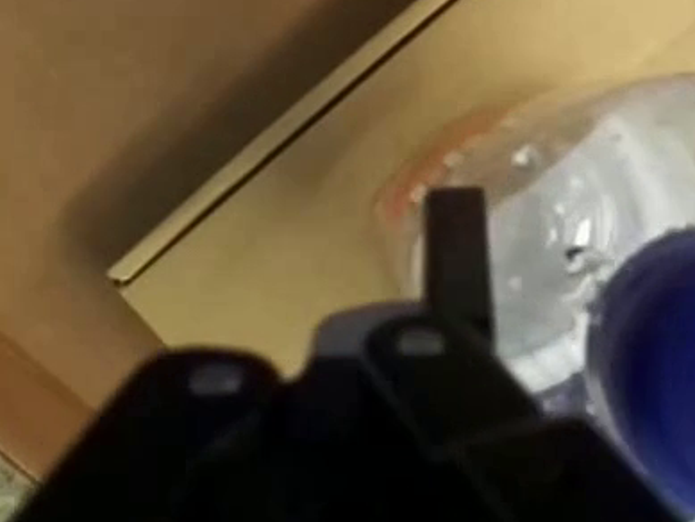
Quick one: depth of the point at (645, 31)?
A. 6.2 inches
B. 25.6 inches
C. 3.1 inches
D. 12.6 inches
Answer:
D.
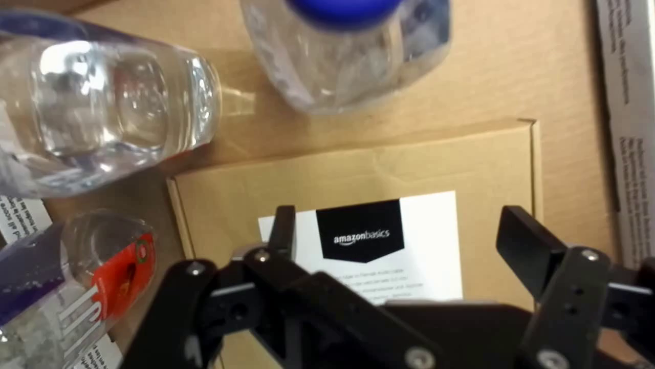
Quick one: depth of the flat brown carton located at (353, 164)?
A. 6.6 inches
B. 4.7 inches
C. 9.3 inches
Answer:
C.
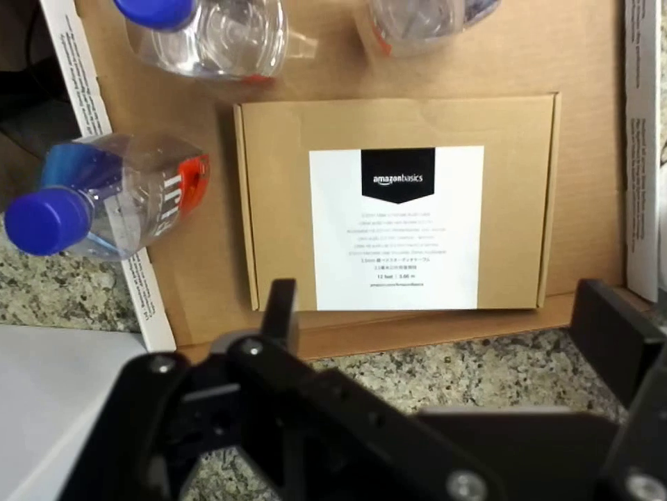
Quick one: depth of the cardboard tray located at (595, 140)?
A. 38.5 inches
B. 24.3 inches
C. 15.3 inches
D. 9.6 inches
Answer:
C.
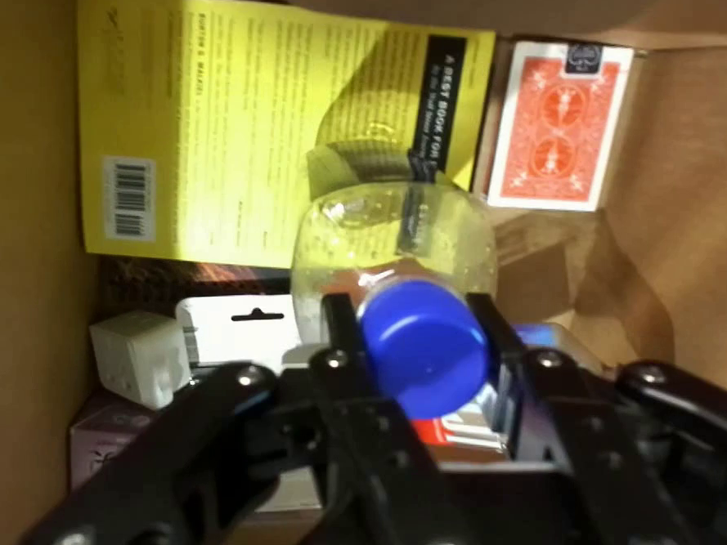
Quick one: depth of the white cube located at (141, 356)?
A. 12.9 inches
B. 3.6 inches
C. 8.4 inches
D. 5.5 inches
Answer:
A.
